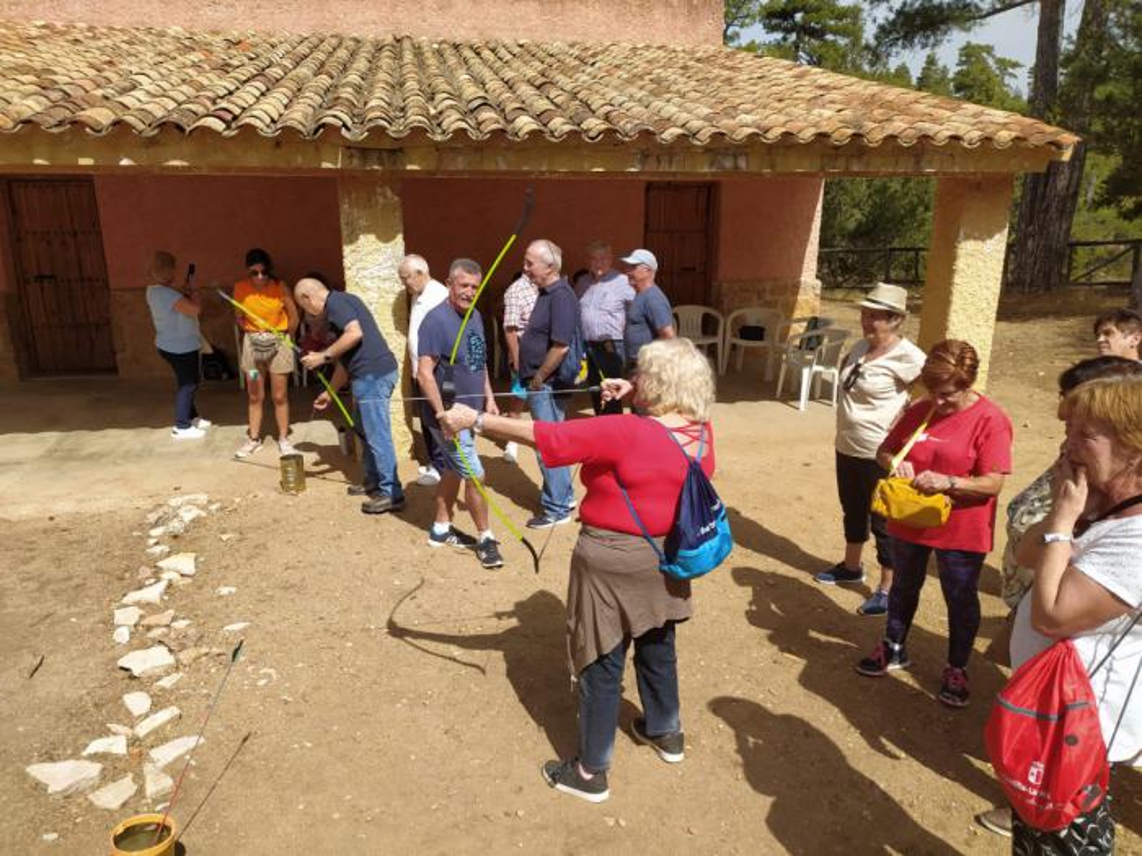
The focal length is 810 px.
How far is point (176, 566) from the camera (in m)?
4.848
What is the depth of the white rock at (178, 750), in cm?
324.8
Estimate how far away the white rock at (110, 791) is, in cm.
301.0
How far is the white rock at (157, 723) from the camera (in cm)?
342.6
